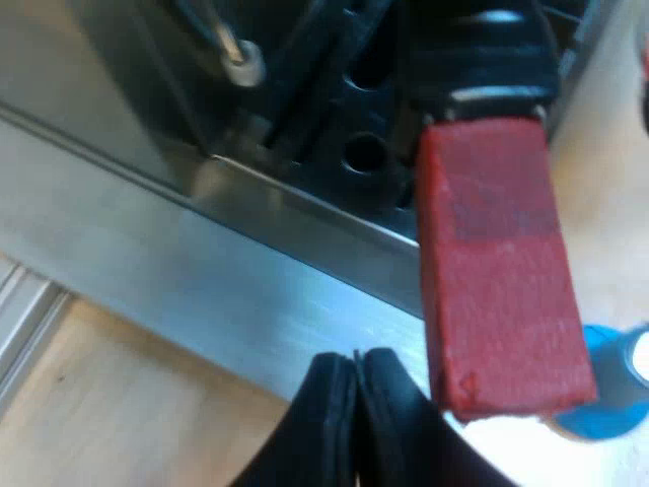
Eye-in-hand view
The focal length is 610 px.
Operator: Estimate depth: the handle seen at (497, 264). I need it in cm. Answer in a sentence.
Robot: The handle seen at (497, 264) appears at a camera distance of 8.6cm.
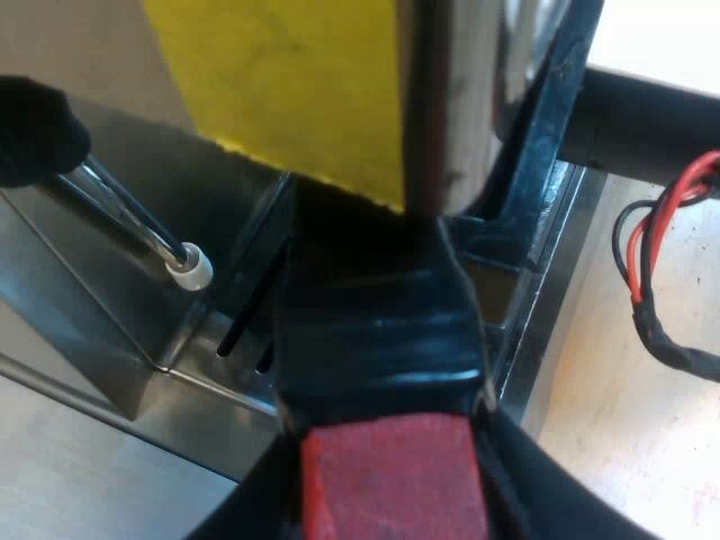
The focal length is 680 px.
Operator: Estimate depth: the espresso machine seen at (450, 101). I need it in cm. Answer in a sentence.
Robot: The espresso machine seen at (450, 101) appears at a camera distance of 5.5cm.
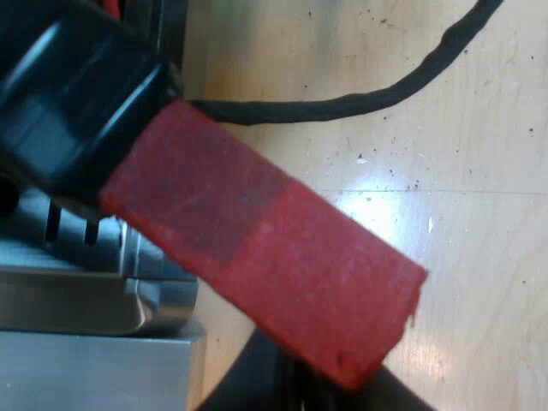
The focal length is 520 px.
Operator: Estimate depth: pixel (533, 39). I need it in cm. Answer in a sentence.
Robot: Pixel (533, 39) appears at a camera distance of 28.8cm.
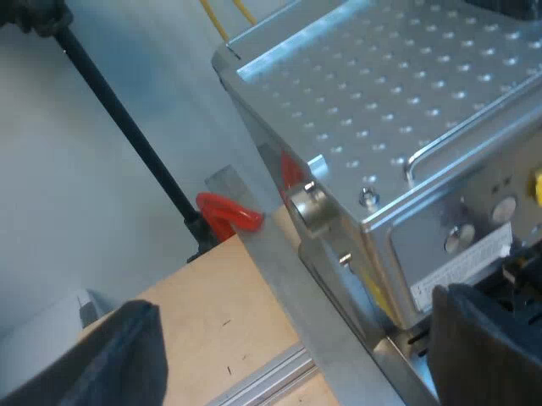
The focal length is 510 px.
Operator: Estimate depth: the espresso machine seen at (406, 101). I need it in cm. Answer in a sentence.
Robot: The espresso machine seen at (406, 101) appears at a camera distance of 28.4cm.
